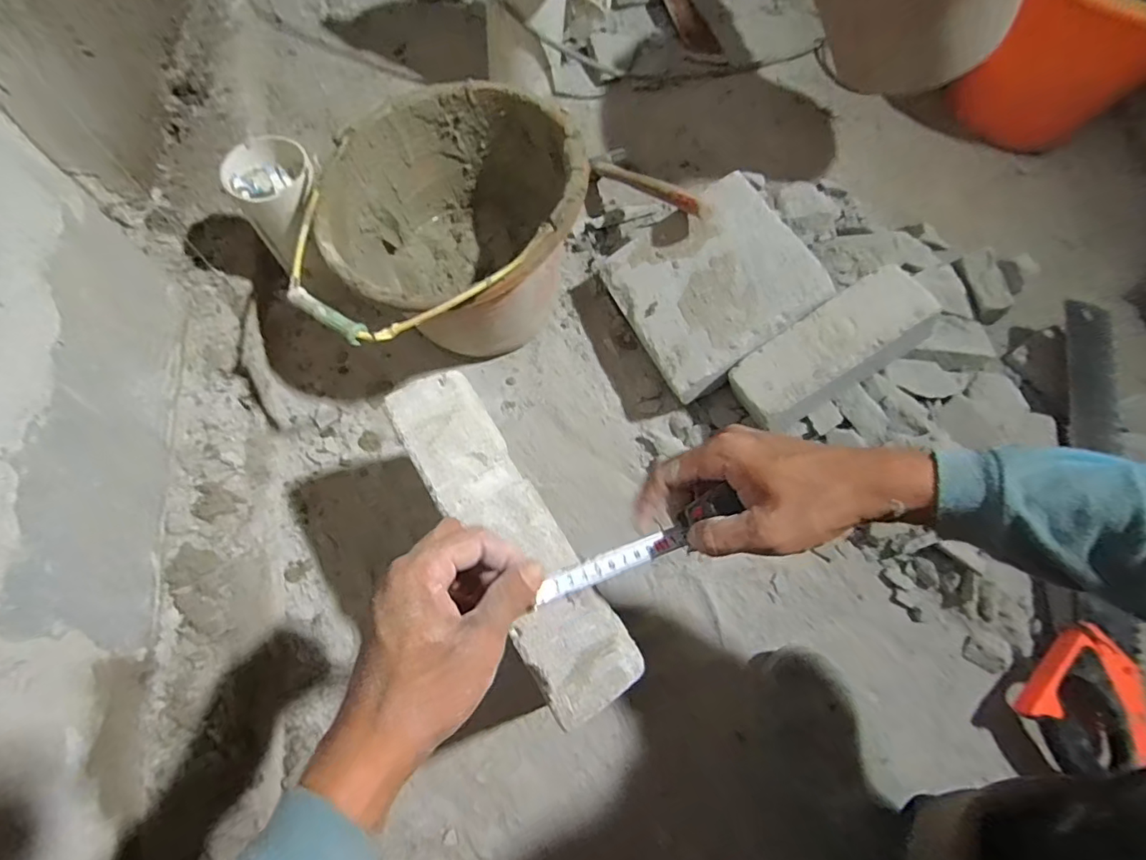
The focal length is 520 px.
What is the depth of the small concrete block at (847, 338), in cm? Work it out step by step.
Edges: (741, 405), (927, 289)
Physical size ~ 23.2 cm
Size in the image = sqrt((927 - 741)**2 + (405 - 289)**2) = 219 px
Depth = focal length * physical size / size in the image = 520 * 23.2 / 219 = 55.1 cm
